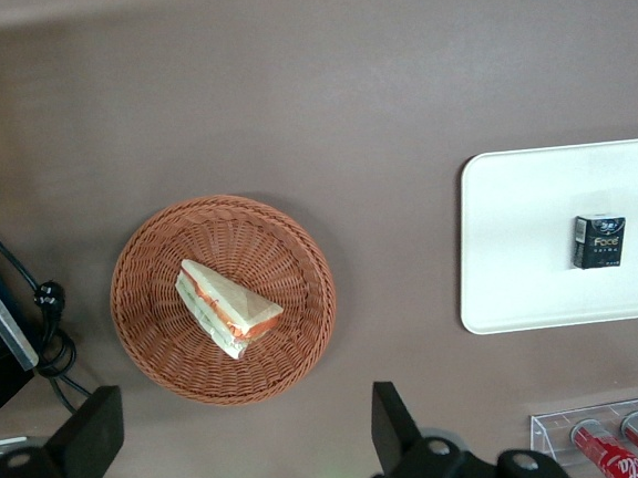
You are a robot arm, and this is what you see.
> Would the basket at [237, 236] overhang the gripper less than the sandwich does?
No
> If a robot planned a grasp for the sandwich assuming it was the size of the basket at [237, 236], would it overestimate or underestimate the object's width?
Overestimate
